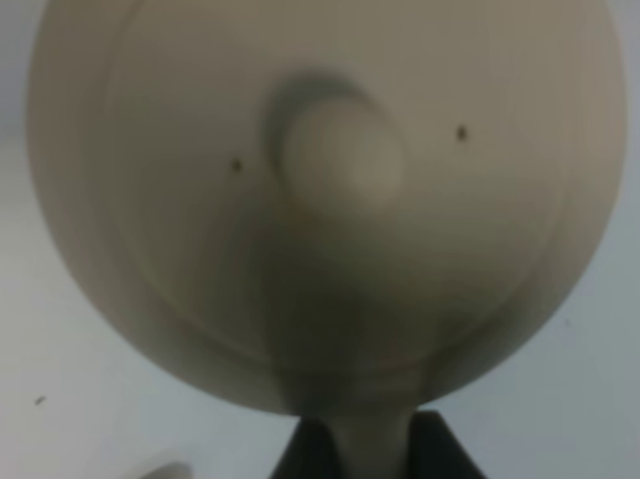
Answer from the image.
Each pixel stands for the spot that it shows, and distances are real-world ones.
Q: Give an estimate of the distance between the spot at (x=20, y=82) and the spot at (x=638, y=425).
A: 460 mm
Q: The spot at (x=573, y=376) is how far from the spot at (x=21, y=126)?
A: 407 mm
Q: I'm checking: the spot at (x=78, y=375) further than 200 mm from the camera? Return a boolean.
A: true
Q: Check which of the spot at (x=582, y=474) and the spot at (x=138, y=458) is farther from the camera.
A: the spot at (x=582, y=474)
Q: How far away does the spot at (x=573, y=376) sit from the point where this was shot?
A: 500 mm
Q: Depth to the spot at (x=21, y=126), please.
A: 204 mm
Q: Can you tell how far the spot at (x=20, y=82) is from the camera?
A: 195 mm
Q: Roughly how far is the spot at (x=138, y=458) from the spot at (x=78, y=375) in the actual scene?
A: 114 mm
